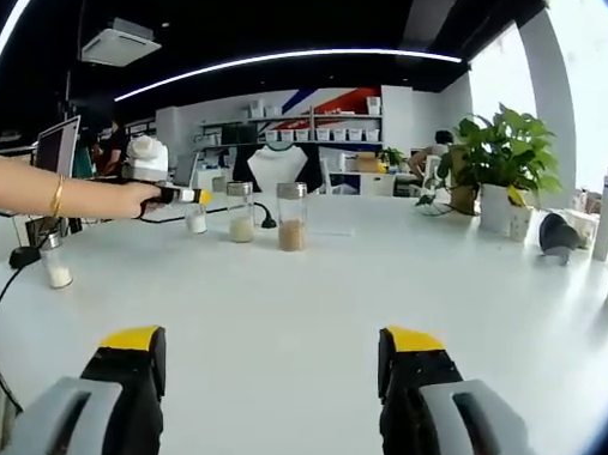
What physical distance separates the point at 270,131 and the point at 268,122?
0.672ft

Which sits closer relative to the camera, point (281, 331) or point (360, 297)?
point (281, 331)

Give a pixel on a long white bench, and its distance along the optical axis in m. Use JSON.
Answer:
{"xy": [287, 290], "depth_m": 0.324}

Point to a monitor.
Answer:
(55, 150)

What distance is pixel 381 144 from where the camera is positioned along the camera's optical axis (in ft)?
15.062

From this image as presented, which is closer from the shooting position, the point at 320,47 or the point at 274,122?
the point at 320,47

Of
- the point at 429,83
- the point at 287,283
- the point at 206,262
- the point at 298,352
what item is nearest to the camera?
the point at 298,352

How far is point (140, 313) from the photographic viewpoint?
239 mm

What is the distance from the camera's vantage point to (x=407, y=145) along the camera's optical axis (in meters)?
4.523

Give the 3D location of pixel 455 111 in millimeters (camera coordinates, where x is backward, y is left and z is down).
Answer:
(-3680, -2851, -2040)

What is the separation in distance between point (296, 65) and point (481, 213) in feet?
15.535

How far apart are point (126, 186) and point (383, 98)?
204.45 inches

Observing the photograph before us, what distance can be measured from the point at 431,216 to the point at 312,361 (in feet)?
2.267

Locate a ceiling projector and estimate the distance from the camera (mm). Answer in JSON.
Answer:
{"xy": [116, 44], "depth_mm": 1747}

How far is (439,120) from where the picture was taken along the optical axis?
4.346 meters

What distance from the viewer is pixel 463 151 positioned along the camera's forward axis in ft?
1.952

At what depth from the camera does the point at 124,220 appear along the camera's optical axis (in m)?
0.648

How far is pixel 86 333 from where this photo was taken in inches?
7.04

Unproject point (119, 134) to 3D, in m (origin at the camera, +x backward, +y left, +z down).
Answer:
(-1.696, 1.623, -0.830)

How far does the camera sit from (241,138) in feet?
12.023
